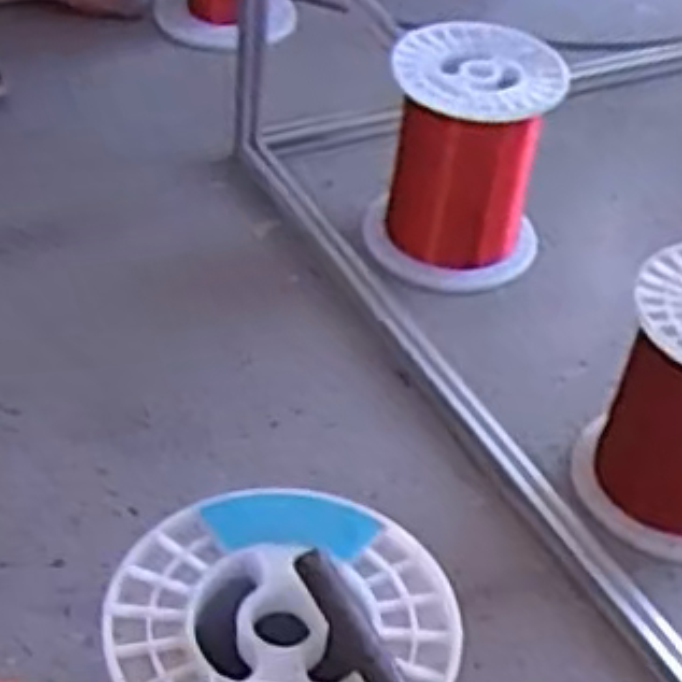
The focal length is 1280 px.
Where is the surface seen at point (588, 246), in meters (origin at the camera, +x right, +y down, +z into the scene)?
(0.316, -0.119, 1.667)

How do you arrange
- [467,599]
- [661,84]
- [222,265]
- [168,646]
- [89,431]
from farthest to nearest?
[661,84] → [222,265] → [89,431] → [467,599] → [168,646]

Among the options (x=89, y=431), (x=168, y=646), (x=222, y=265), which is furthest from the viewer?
(x=222, y=265)

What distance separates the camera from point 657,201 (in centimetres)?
171.9

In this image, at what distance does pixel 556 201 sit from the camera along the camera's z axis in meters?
1.728

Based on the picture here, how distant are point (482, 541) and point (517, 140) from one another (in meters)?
0.452

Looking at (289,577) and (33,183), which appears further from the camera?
(33,183)

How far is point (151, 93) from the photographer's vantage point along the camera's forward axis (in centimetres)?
174.8

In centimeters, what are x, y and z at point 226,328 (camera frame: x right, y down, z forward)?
(-12.7, -1.3, 142.6)

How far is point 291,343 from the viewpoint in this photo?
141.6 cm

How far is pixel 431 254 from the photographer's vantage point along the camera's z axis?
5.251 feet

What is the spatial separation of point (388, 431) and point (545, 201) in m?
0.538

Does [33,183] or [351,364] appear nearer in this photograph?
[351,364]

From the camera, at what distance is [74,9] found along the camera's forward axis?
76.52 inches

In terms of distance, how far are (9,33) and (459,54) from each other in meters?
0.729

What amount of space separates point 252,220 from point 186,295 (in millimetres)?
158

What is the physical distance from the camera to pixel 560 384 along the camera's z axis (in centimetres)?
144.1

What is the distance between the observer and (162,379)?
1.363 metres

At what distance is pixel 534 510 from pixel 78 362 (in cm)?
50.8

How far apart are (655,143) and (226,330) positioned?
746mm

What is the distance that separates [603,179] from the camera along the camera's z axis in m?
1.770

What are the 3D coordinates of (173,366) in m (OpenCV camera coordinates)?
(-0.180, 0.028, 1.373)

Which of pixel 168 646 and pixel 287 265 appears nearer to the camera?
pixel 168 646
